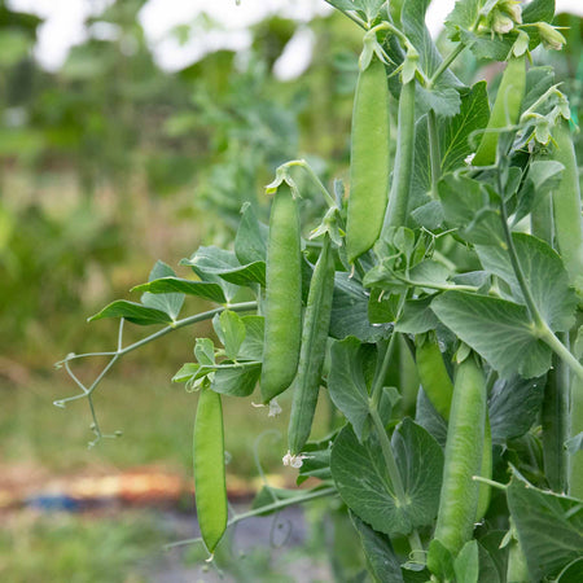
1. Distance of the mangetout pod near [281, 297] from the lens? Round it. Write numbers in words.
Forty-five centimetres
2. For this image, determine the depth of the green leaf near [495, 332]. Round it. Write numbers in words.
Forty-three centimetres
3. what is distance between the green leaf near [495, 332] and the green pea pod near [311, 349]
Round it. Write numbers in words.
Seven centimetres
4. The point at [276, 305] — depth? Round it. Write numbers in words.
Forty-five centimetres
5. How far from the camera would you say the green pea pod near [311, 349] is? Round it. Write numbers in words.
Forty-five centimetres
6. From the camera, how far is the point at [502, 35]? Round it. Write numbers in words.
Forty-five centimetres
